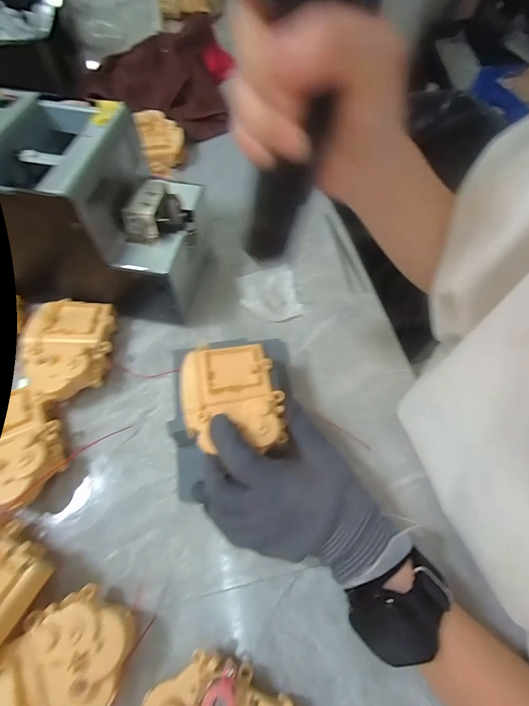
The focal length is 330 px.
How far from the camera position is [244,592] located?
0.795 feet

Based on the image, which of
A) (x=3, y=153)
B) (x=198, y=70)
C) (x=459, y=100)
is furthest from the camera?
(x=459, y=100)

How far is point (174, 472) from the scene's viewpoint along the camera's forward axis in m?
0.279

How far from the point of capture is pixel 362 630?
20.9 cm

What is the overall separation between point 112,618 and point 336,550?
15.0 cm

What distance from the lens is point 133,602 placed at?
23.7 cm

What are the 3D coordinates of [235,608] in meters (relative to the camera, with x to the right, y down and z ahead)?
(-0.021, 0.183, 0.238)

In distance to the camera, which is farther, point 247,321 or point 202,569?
point 247,321

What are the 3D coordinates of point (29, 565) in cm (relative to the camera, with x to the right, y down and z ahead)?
(-14.9, 13.4, 20.9)

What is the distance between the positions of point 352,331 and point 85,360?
0.262 meters

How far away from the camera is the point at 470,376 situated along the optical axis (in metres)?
0.235

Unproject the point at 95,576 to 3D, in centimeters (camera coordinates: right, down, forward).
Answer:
(-12.4, 16.4, 24.3)

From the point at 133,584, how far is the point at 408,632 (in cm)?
18.7

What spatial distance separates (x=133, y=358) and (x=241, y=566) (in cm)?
21.0

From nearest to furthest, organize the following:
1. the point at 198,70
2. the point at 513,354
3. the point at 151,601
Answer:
the point at 513,354
the point at 151,601
the point at 198,70

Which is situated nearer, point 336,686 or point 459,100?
point 336,686

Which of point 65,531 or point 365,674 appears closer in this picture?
point 365,674

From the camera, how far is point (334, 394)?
12.65 inches

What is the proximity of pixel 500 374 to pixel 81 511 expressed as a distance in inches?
12.68

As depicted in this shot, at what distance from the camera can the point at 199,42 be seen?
0.567 meters

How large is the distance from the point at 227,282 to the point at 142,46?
1.653 ft

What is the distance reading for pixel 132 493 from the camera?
0.893ft

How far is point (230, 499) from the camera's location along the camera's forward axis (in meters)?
0.217
